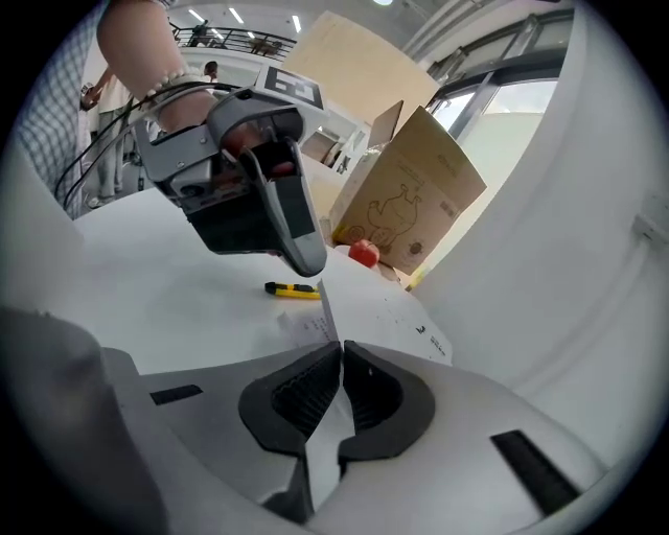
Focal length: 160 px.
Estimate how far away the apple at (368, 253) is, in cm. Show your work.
True span ≈ 7.4 cm
Edge pixels: (351, 245), (379, 259)
Span in pixels = √((379 − 351)² + (259 − 245)²) = 31 px
Depth = focal length × true span / span in pixels = 160 × 7.4 / 31 = 38.2 cm
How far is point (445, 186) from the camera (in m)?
0.39
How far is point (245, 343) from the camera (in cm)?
10.2
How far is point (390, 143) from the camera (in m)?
0.32
